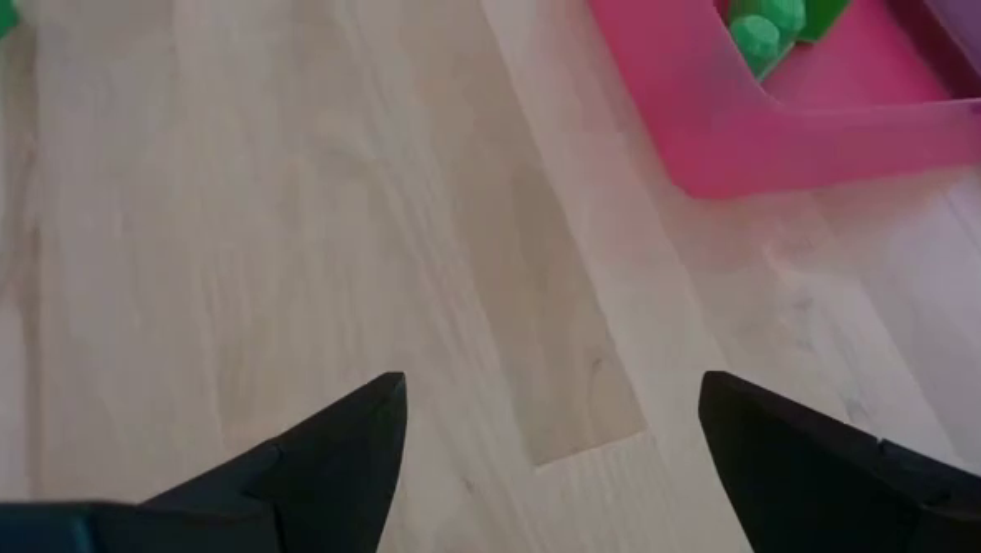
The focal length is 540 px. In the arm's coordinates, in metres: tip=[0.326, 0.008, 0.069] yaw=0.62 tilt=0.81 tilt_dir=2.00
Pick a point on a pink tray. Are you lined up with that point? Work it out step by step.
Pink tray: at (851, 116)
Going straight down, the gripper lands at: (488, 453)
Offset right in the image ≈ 0.120 m
Offset up in the image ≈ 0.112 m
Image right, in the arm's axes = (cos(yaw), sin(yaw)) = (cos(0.62), sin(0.62)) = (0.814, 0.581)
Image up, in the arm's axes = (-sin(yaw), cos(yaw)) = (-0.581, 0.814)
Move = offset right × image right + offset up × image up = 0.120 × (0.814, 0.581) + 0.112 × (-0.581, 0.814) = (0.033, 0.161) m
Goal = tip + move = (0.326, 0.008) + (0.033, 0.161) = (0.359, 0.169) m
Distance to move = √(0.033² + 0.161²) = 0.164 m
Lined up (within 0.02 m)? 0.164 ≥ 0.02, so no
